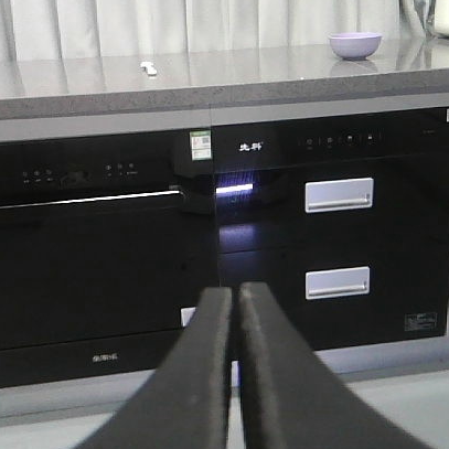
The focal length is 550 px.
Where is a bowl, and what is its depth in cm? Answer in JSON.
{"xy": [352, 46], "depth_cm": 134.6}
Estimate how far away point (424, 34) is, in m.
1.808
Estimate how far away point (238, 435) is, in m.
1.320
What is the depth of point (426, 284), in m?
1.401
